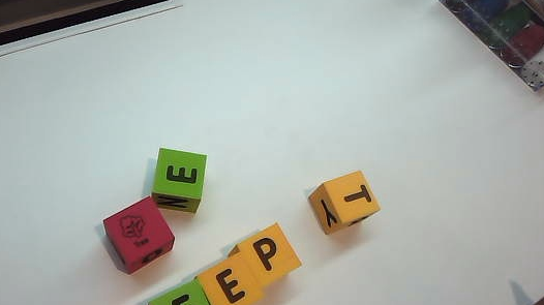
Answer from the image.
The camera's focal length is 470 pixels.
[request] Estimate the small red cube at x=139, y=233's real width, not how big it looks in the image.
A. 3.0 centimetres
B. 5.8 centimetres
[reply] B
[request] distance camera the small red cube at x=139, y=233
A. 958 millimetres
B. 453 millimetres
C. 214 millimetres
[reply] B
